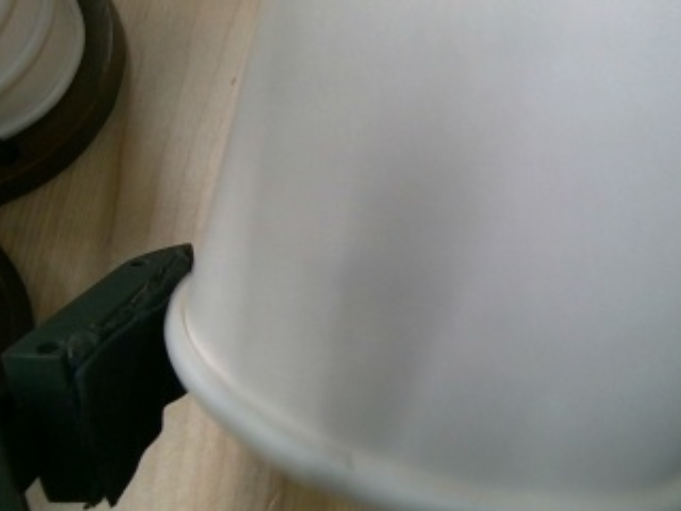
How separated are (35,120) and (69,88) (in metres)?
0.015

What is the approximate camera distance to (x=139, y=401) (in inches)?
2.78

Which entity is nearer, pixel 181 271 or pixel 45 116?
pixel 181 271

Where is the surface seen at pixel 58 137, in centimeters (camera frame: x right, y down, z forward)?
(-8.7, -3.7, 14.9)

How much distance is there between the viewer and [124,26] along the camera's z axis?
17.0cm

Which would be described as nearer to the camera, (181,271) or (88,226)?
(181,271)

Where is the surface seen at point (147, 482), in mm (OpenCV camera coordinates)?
(-55, 66, 137)

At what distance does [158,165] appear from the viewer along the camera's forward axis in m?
0.159

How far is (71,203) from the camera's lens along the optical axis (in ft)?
0.509

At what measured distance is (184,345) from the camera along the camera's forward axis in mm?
69

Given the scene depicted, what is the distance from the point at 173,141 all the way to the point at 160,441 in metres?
0.096

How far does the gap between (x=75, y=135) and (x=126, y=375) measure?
11.4 centimetres

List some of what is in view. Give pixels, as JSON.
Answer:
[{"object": "cup", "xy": [475, 233]}]

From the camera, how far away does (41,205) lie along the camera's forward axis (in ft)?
0.507

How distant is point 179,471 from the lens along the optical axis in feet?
0.453

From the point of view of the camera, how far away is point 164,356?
0.075 metres

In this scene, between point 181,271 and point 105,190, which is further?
point 105,190

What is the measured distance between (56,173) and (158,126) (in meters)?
0.035
